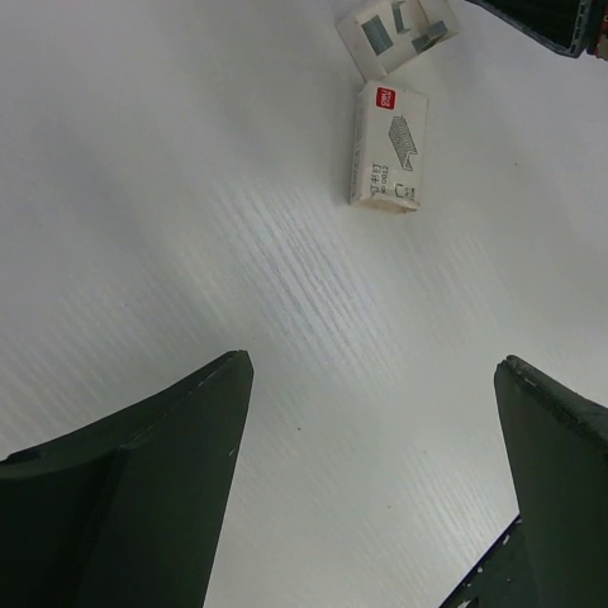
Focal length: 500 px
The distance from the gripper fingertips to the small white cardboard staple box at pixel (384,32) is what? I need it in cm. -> 16.7 cm.
